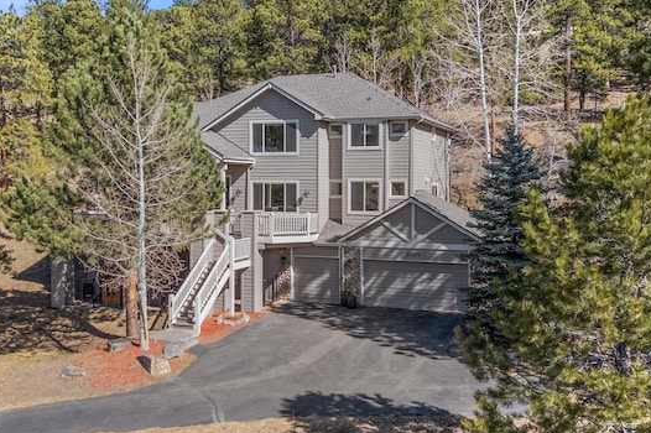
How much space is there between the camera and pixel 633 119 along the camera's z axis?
6.04m

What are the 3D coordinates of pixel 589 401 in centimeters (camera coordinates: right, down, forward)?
(323, 226, 631)

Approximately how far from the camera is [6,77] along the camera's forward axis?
32009mm

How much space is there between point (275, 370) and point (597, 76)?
2944 cm

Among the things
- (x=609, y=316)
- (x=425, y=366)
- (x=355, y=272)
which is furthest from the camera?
(x=355, y=272)

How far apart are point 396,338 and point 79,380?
31.0ft

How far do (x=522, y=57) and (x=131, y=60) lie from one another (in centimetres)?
1837

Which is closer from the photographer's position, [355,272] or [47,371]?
[47,371]

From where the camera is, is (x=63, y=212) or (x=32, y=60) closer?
(x=63, y=212)

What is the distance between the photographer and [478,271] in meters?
16.0

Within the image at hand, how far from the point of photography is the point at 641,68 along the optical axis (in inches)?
491

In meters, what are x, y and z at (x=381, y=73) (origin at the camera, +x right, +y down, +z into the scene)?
(3.80, -9.65, 34.44)

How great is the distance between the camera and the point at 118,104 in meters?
14.8

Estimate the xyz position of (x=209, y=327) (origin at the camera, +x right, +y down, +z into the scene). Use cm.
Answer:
(-409, 391, 1833)

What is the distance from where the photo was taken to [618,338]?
5.67 meters

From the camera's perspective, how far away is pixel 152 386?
13323 millimetres

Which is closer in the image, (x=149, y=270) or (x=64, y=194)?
(x=64, y=194)

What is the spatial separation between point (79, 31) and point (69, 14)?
1426 millimetres

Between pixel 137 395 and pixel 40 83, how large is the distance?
1101 inches

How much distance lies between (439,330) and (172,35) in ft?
101

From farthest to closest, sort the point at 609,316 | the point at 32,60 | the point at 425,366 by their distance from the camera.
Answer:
1. the point at 32,60
2. the point at 425,366
3. the point at 609,316

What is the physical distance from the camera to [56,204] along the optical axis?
1470cm

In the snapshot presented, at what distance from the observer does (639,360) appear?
224 inches
